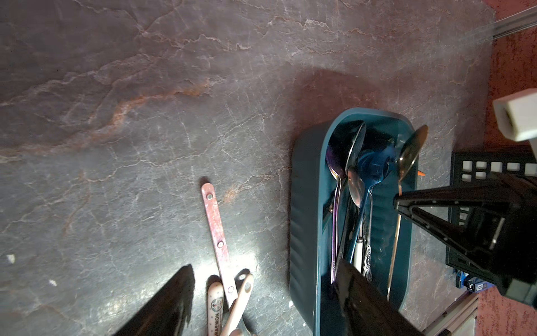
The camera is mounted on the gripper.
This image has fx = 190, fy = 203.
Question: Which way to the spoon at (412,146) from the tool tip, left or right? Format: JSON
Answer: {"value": "right"}

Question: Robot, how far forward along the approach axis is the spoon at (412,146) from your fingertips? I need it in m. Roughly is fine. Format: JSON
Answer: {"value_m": 0.13}

